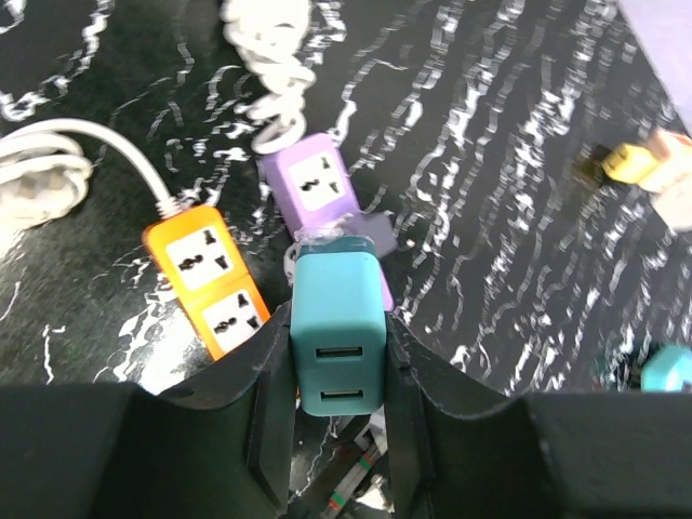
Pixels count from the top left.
nearer the camera? the spot at pixel (669, 62) or the spot at pixel (371, 368) Answer: the spot at pixel (371, 368)
How long would a straight line from the spot at pixel (669, 62) to the spot at pixel (615, 203) be? No need to be exact. Spell it out. Answer: twenty-two centimetres
distance from camera to the spot at pixel (648, 114)? No need to be exact. Spell it out. Answer: sixty centimetres
what is distance of the spot at pixel (254, 144) to the camera
No need to be exact. Spell it out. Answer: thirty-one centimetres
